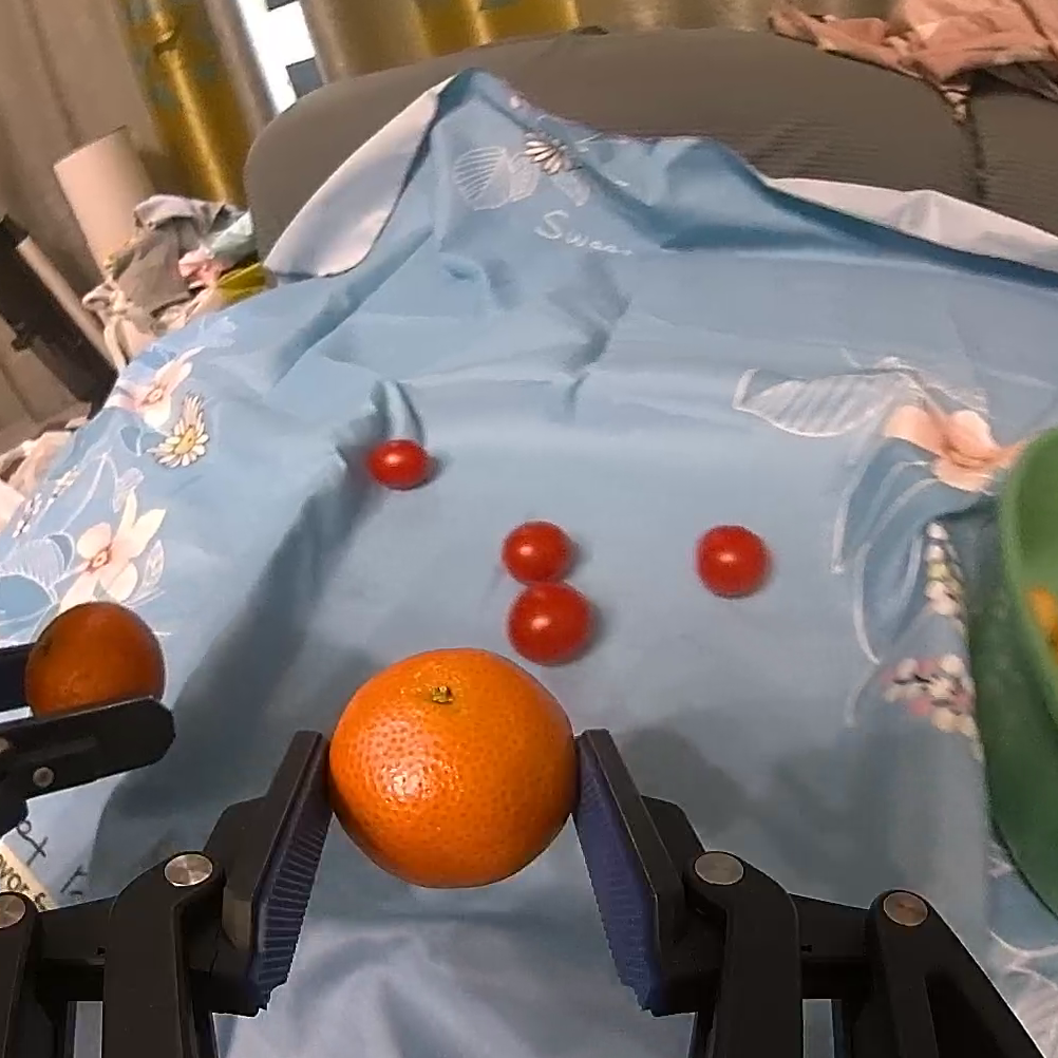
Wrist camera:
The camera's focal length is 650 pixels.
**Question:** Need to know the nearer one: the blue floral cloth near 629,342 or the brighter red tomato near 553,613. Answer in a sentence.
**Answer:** Of the brighter red tomato near 553,613 and the blue floral cloth near 629,342, the one nearer the lens is the brighter red tomato.

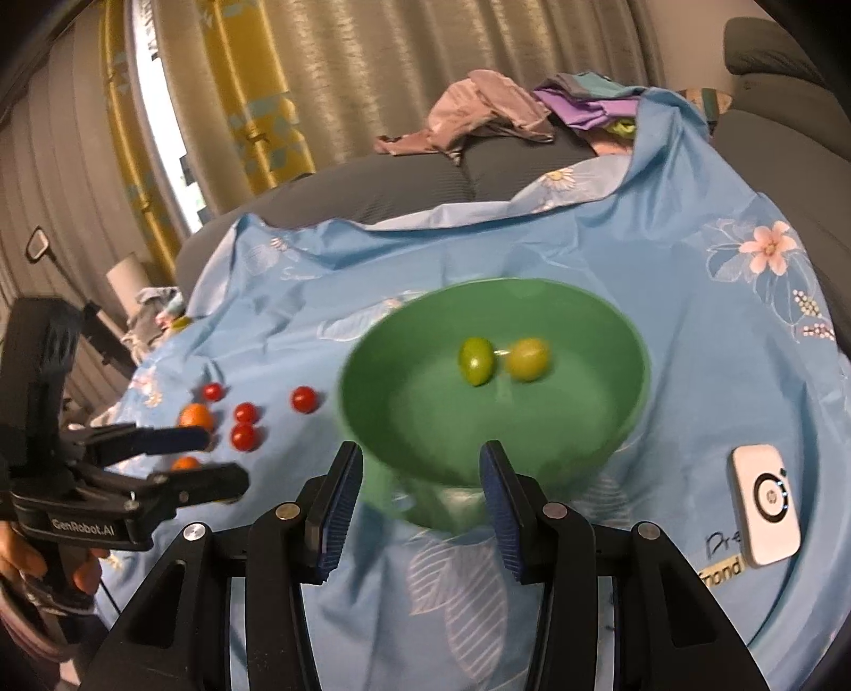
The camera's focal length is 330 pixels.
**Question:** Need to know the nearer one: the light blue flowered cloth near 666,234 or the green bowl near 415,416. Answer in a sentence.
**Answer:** Of the green bowl near 415,416 and the light blue flowered cloth near 666,234, the one nearer the lens is the green bowl.

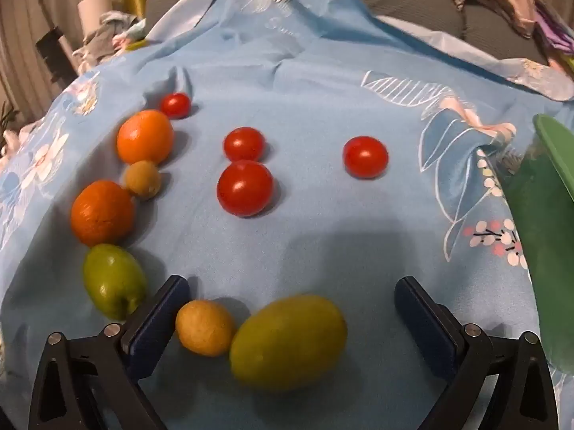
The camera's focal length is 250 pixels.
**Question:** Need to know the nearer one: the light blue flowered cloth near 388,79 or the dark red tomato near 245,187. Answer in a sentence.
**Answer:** Of the dark red tomato near 245,187 and the light blue flowered cloth near 388,79, the one nearer the lens is the dark red tomato.

